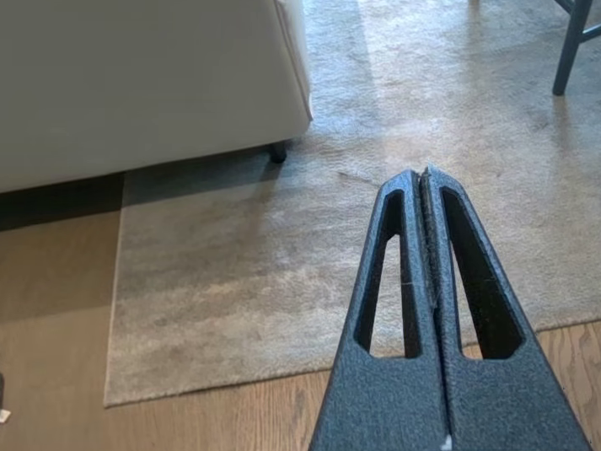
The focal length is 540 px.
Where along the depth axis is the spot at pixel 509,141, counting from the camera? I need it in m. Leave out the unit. 1.073
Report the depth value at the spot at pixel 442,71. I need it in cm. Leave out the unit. 119.8
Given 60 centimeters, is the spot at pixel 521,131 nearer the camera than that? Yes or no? no
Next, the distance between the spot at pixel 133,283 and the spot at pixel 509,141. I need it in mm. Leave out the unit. 800
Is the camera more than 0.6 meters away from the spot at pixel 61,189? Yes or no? yes
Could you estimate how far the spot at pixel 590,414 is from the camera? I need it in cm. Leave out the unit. 81.3
